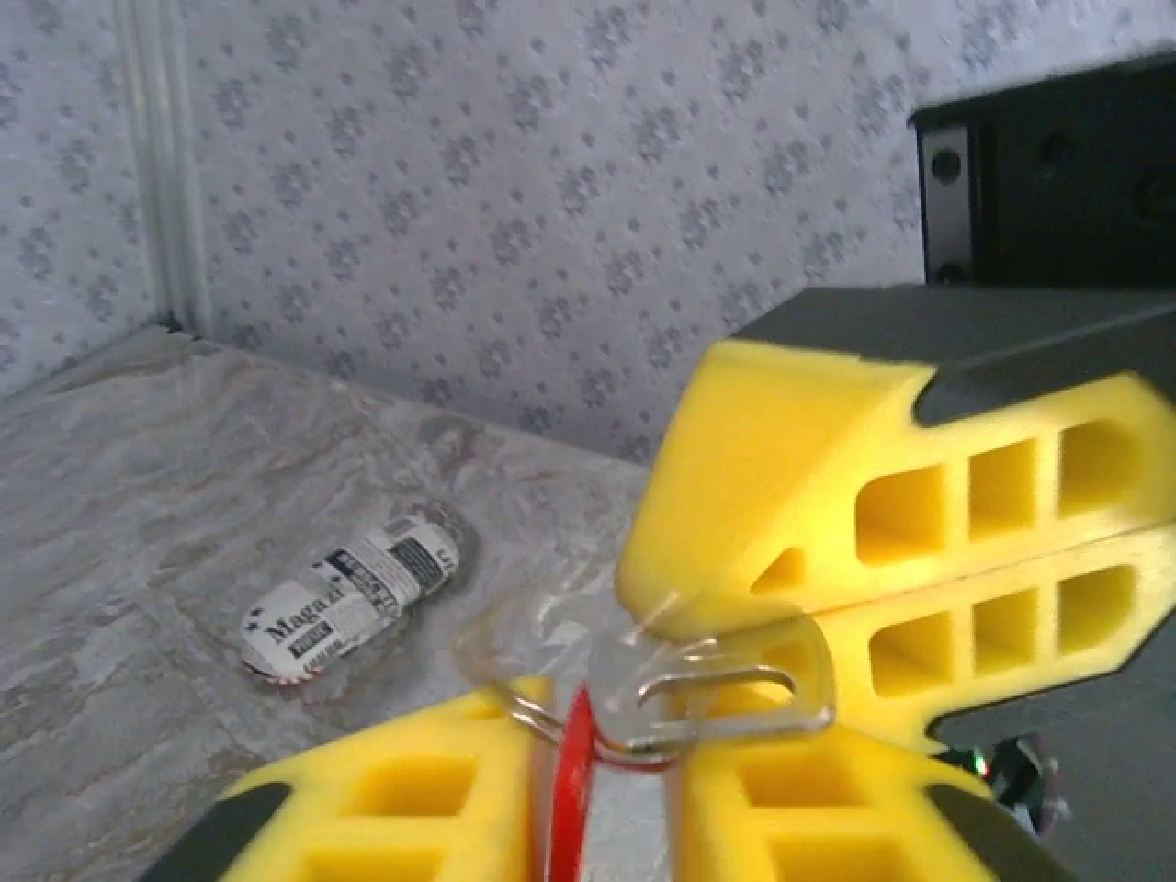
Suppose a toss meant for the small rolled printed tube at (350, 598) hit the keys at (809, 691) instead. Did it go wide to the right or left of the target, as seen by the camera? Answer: right
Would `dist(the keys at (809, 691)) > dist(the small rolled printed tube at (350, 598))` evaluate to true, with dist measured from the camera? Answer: no
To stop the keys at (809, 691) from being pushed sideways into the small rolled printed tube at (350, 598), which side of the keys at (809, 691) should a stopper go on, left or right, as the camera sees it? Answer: left
